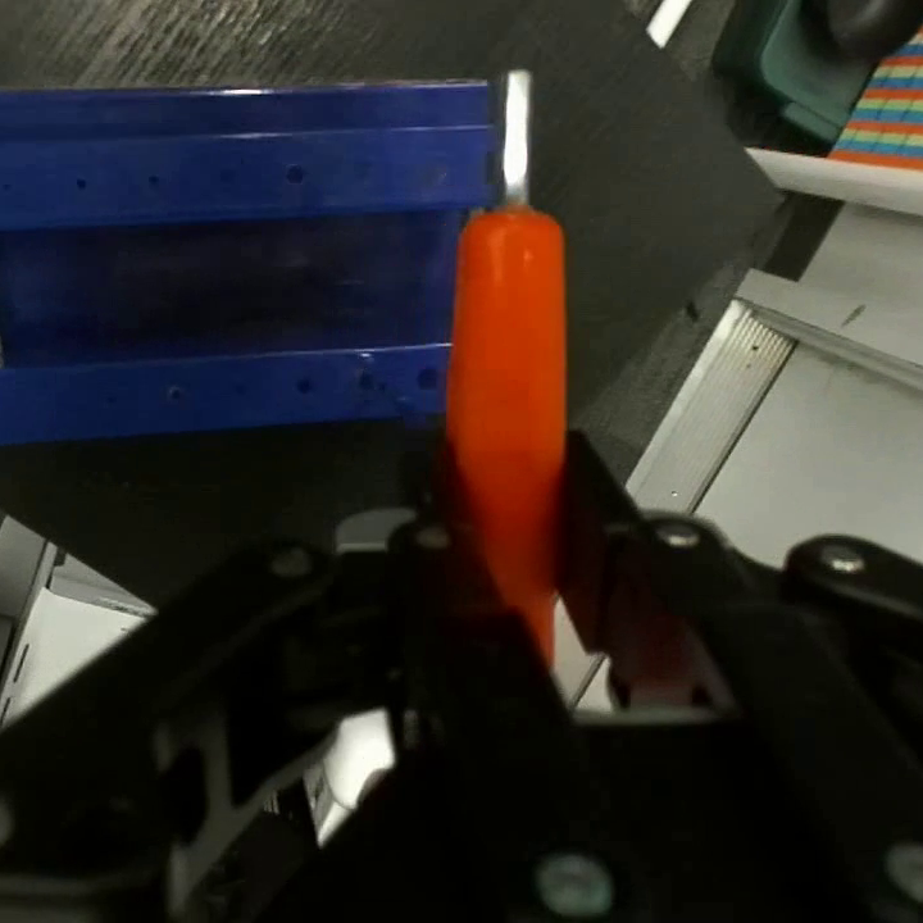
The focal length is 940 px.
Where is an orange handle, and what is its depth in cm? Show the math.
Pixel: (509, 346)
Opposite edges: (444, 429), (565, 434)
Apparent span = √((565 − 444)² + (434 − 429)²) = 121 px
Physical span ≈ 2.0 cm
Distance = focal length × physical span / apparent span = 940 × 2.0 / 121 = 15.5 cm
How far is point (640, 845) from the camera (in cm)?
7.9
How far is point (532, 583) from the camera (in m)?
0.152
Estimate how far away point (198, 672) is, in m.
0.098
